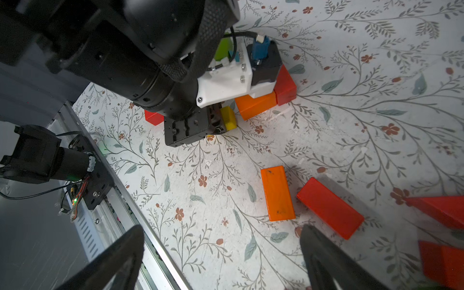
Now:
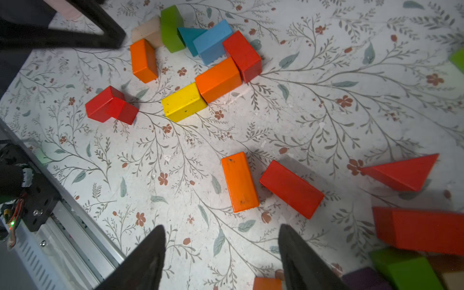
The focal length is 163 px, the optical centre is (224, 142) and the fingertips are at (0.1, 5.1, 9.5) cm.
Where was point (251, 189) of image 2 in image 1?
[288, 201]
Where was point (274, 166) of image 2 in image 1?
[312, 183]
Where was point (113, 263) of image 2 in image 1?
[151, 249]
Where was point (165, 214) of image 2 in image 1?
[202, 213]
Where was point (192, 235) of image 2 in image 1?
[225, 237]
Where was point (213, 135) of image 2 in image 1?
[253, 147]
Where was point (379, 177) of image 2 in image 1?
[428, 211]
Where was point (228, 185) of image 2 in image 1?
[266, 194]
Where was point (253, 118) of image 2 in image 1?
[292, 135]
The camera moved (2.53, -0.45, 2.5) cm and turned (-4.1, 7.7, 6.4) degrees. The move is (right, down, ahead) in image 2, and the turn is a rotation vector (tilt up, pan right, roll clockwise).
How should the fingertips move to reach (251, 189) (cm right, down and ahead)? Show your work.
In image 1: (288, 201)
Lens distortion: small
With the camera's turn undone = (288, 201) rotated by (4.1, -7.7, -6.4) degrees = (268, 180)
Shift in x = 268 - 251 = 17 px
Pixels from centre = 268 - 224 = 44 px
Depth = (focal length * move right - pixels from centre * move ahead) / shift = (163 * 2.53 - 44 * 2.5) / 17 = (412.39 - 110) / 17 = 302.39 / 17 = 17.8 cm
Right of the camera: about 2.9 cm
Down from the camera: about 4.8 cm
From the fingertips = (right, down, depth) - fingertips = (2.9, 4.8, 17.8) - (0.1, 5.1, 9.5) = (2.8, -0.3, 8.3) cm
Would closing now pinch that exact spot? no
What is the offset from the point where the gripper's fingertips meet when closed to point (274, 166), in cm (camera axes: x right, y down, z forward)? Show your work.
In image 1: (312, 183)
Lens distortion: small
With the camera's turn undone = (312, 183) rotated by (4.1, -7.7, -6.4) degrees = (288, 161)
Shift in x = 288 - 274 = 14 px
Pixels from centre = 288 - 224 = 64 px
Depth = (focal length * move right - pixels from centre * move ahead) / shift = (163 * 2.53 - 64 * 2.5) / 14 = (412.39 - 160) / 14 = 252.39 / 14 = 18.0 cm
Right of the camera: about 5.5 cm
Down from the camera: about 2.5 cm
From the fingertips = (right, down, depth) - fingertips = (5.5, 2.5, 18.0) - (0.1, 5.1, 9.5) = (5.4, -2.6, 8.5) cm
Would closing now pinch that exact spot? no
